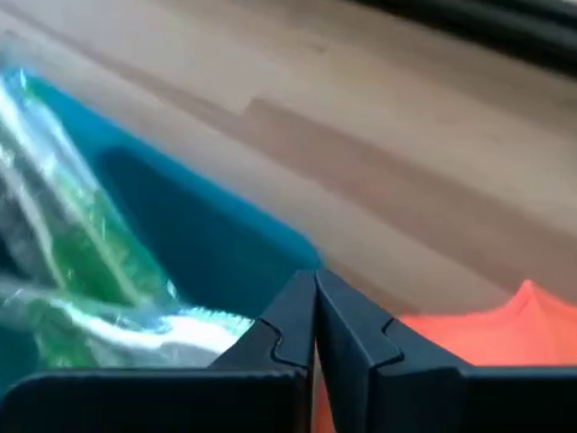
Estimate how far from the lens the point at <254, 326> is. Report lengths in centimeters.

That's 7.1 cm.

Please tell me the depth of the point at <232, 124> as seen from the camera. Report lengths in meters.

The depth is 0.215 m.

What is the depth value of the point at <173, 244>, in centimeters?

I'd estimate 20.1 cm.

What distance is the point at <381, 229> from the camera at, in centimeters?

Somewhere near 18.2 cm.

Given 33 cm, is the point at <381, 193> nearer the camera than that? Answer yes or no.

Yes

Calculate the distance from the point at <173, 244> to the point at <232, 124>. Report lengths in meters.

That's roughly 0.073 m.

